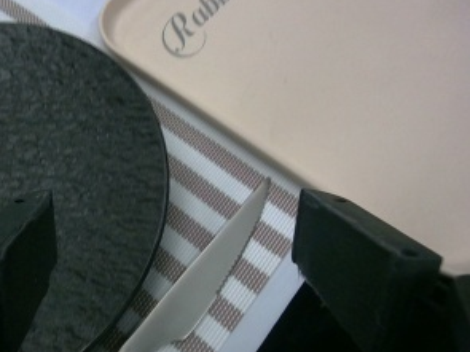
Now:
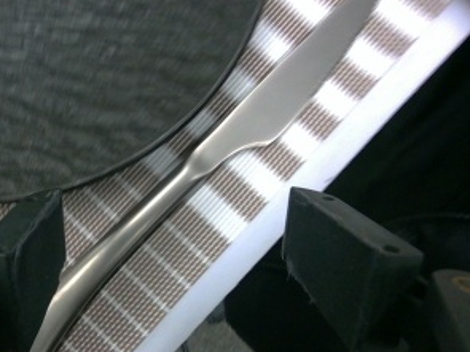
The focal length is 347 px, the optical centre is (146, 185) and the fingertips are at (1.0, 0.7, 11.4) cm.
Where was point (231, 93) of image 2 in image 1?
[151, 293]
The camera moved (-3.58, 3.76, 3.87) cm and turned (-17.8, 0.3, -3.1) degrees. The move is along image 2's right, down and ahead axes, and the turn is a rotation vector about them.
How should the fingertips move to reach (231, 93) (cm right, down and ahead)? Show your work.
Match in image 1: (151, 293)
Lens distortion: small
Without the rotation = (151, 293) rotated by (17.8, -0.3, 3.1) degrees = (146, 182)
Disparity in y = 182 - 93 = 89 px
Pixels from centre = 182 - 185 = -3 px
Depth = (focal length * move down - pixels from centre * move ahead) / disparity = (347 * 3.76 - (-3) * 3.87) / 89 = (1304.72 - (-11.61)) / 89 = 1316.33 / 89 = 14.8 cm
Right of the camera = (x - centre x) * depth / focal length = (231 - 146) * 14.8 / 347 = 3.6 cm
Down from the camera = (y - centre y) * depth / focal length = (93 - 185) * 14.8 / 347 = -3.9 cm
Offset = (right, down, depth) - fingertips = (3.6, -3.9, 14.8) - (1.0, 0.7, 11.4) = (2.6, -4.6, 3.4) cm
Between the fingers? no
